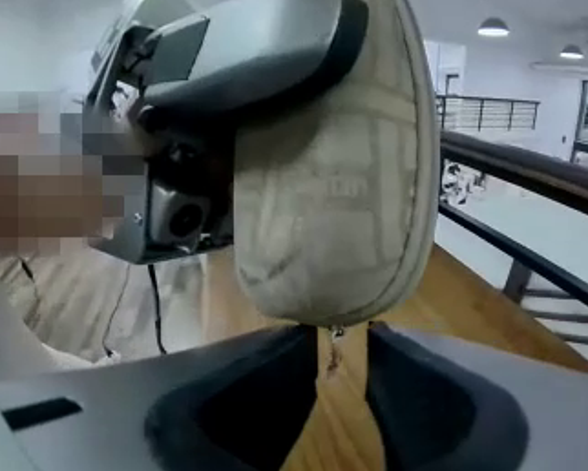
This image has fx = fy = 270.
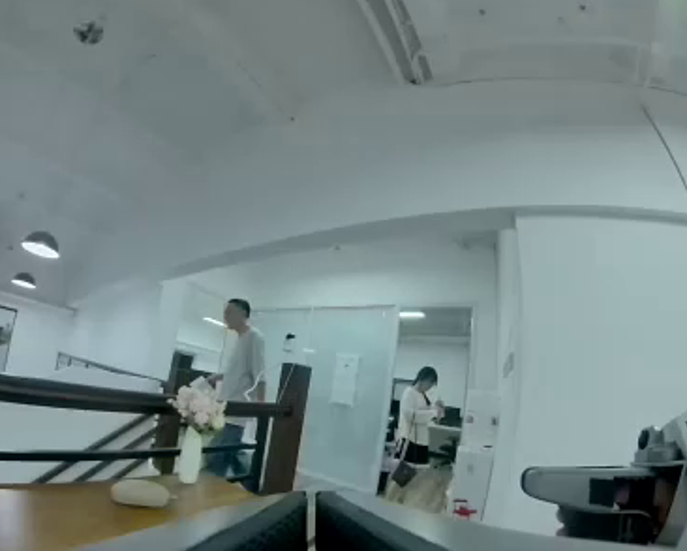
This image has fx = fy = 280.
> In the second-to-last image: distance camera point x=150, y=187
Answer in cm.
Point x=150, y=187 is at a depth of 13.9 centimeters.
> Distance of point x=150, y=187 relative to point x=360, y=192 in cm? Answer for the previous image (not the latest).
The segment joining point x=360, y=192 and point x=150, y=187 has a length of 11.3 centimeters.
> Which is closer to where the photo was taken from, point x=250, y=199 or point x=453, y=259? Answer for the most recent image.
Of point x=250, y=199 and point x=453, y=259, the camera is closer to point x=250, y=199.
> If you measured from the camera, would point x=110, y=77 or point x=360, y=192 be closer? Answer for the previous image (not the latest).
Out of point x=110, y=77 and point x=360, y=192, closest to the camera is point x=360, y=192.
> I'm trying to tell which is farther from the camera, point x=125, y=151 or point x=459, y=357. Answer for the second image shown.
Out of point x=125, y=151 and point x=459, y=357, the one further from the camera is point x=459, y=357.
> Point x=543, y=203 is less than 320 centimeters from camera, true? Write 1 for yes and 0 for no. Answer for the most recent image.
1
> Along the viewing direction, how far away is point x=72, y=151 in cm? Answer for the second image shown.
The distance from the camera to point x=72, y=151 is 251.5 centimeters.
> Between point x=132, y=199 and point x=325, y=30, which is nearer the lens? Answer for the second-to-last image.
Of point x=325, y=30 and point x=132, y=199, the shallower in depth is point x=325, y=30.
